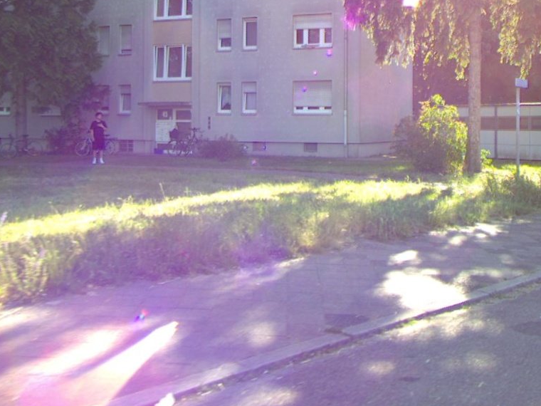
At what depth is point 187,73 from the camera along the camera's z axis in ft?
112

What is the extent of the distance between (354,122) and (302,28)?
18.8ft

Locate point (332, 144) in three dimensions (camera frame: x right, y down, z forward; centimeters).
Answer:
(248, -228, 2838)

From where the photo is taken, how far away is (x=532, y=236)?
9.66m

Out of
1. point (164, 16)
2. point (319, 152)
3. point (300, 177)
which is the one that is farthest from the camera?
point (164, 16)

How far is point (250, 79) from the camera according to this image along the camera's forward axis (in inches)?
1165

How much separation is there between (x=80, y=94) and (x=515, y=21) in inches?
698

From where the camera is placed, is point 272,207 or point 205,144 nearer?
point 272,207

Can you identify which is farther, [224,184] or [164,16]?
[164,16]

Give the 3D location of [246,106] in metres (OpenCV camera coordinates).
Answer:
(-1.03, -3.95, 29.81)

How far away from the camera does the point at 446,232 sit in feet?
31.6

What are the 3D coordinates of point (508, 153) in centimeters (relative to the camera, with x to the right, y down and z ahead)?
(974, -196, 2886)

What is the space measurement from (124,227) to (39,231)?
3.23ft

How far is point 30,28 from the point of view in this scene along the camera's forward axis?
26.0 meters

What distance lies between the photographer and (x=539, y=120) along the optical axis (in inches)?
1333

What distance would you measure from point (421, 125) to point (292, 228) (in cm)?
1293

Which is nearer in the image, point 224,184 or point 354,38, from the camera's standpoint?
point 224,184

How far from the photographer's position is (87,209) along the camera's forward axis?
10674mm

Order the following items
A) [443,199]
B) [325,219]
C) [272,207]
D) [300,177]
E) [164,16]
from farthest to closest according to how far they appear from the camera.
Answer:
[164,16] → [300,177] → [443,199] → [272,207] → [325,219]

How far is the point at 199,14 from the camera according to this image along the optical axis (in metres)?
29.9

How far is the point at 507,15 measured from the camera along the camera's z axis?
20903 mm

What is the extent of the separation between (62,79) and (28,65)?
1.66 meters

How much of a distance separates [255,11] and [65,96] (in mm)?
8453
